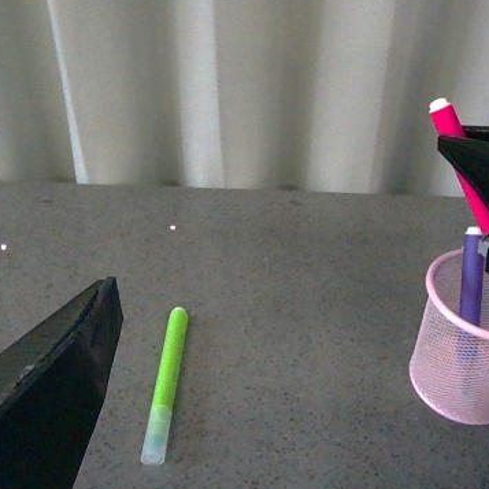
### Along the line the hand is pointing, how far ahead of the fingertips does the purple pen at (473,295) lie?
22.1 cm

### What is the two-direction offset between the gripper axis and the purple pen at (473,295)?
Right 12.5 cm / down 19.1 cm

